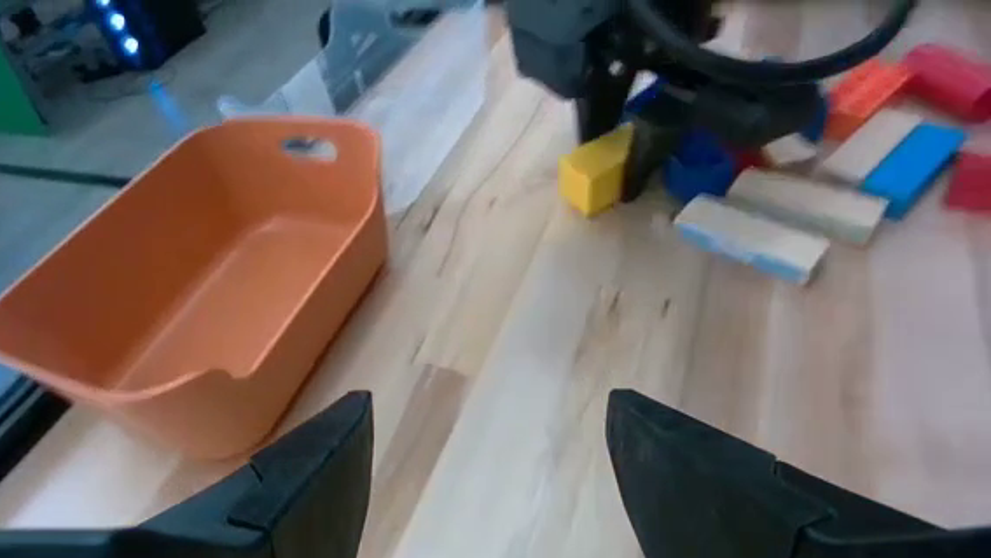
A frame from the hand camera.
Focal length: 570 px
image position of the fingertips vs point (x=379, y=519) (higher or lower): higher
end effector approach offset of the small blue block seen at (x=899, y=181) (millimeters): 226
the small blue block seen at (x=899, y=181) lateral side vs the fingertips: right
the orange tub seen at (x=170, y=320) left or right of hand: left
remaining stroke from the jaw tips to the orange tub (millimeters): 242
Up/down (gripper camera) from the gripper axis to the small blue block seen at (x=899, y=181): up
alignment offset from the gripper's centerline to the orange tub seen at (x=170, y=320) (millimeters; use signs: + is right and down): -182, 69
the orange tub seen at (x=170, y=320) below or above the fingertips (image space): above
